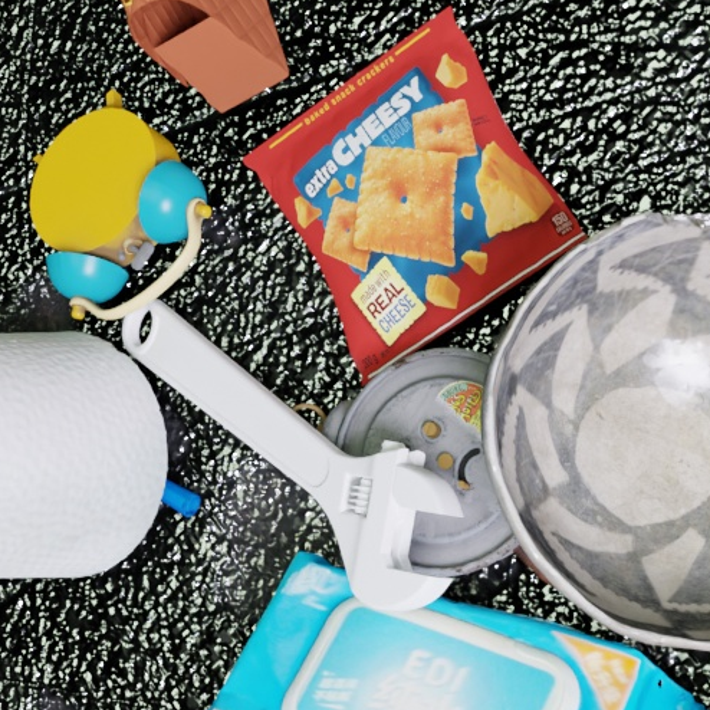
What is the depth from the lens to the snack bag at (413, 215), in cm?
64.8
